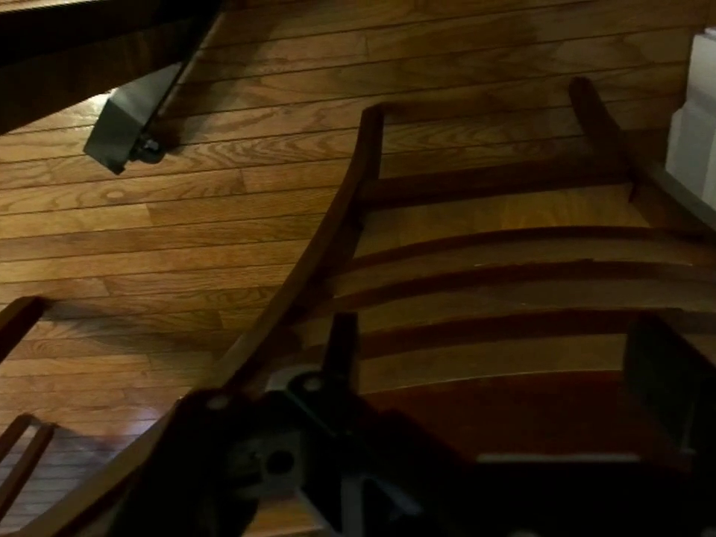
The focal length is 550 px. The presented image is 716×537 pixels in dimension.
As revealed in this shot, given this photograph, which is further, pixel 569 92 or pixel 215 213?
pixel 215 213

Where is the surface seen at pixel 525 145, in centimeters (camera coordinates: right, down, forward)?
(34.2, -25.2, 109.7)

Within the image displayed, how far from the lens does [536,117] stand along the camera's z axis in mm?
1070

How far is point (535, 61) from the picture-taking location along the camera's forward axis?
40.27 inches

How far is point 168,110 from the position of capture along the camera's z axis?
1153 millimetres

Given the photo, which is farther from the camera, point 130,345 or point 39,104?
point 130,345

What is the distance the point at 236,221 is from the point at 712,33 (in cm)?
99.7

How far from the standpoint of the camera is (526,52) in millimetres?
1018

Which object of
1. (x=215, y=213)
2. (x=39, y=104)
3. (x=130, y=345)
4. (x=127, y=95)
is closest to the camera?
(x=39, y=104)

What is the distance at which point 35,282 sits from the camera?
1408mm

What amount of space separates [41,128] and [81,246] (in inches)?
10.96

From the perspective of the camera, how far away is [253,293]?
133.7 centimetres

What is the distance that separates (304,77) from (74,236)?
0.678 metres

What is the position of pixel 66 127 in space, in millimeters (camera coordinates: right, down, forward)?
(-612, -296, 1200)

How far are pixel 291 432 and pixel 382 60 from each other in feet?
3.406

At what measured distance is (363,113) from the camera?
1096 millimetres

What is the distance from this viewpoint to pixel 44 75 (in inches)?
22.29

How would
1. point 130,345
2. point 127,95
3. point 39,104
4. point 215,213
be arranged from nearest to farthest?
point 39,104 < point 127,95 < point 215,213 < point 130,345

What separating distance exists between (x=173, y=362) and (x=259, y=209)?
526 millimetres

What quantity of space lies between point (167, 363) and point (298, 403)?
1.472 metres

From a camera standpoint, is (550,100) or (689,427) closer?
(689,427)

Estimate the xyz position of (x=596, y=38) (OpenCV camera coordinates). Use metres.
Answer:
(0.443, -0.427, 0.992)

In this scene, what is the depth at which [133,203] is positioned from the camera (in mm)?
1267
